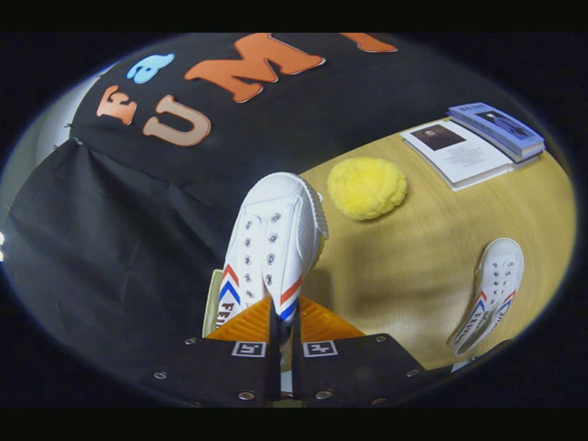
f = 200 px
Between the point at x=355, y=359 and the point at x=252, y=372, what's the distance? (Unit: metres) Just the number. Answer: 0.043
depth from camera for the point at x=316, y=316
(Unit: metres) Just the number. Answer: 0.107
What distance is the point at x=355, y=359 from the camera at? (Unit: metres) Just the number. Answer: 0.063
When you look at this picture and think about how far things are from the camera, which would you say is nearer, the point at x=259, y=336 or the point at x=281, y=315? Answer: point at x=259, y=336
